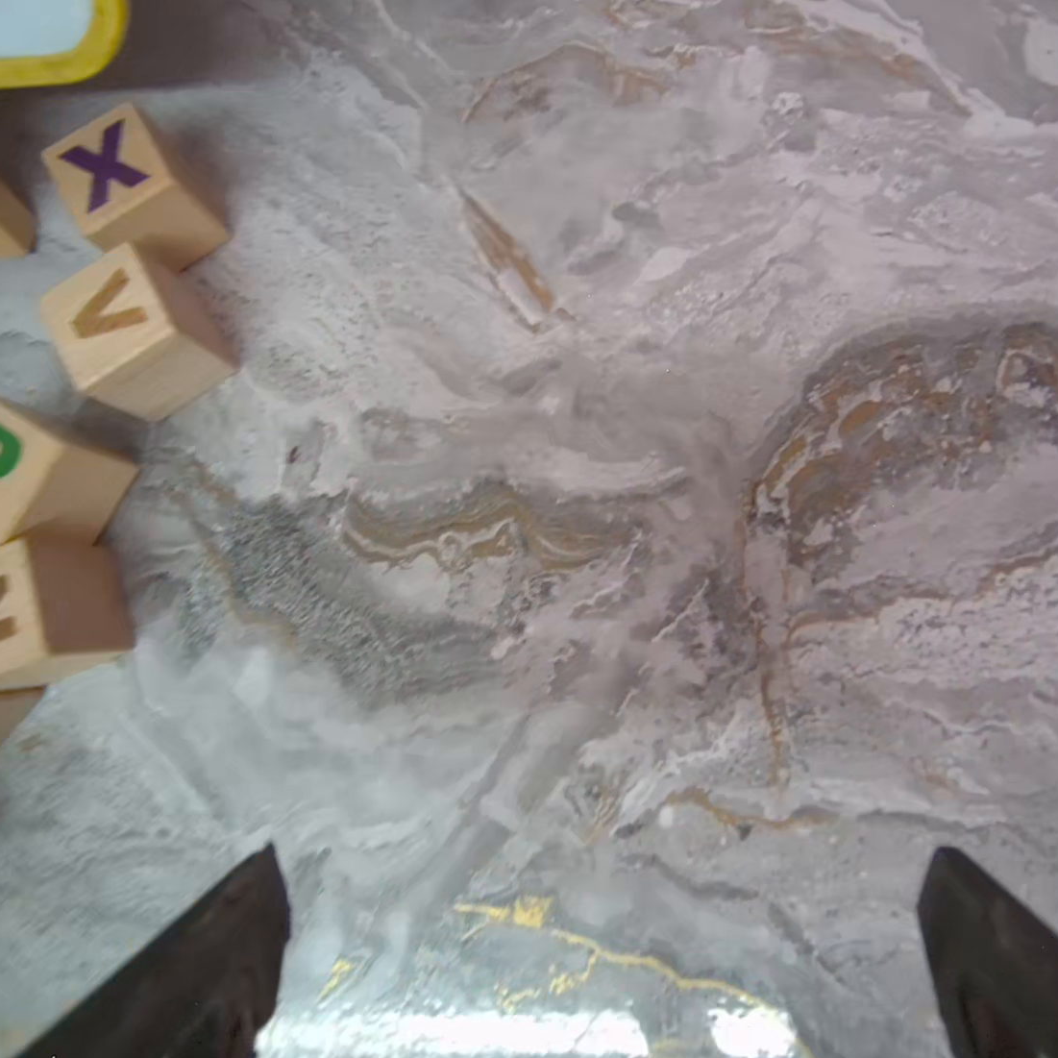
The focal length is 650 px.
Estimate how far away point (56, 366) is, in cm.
20.4
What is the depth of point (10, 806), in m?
0.186
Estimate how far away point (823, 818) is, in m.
0.177
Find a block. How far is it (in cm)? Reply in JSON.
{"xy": [123, 184], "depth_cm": 17.9}
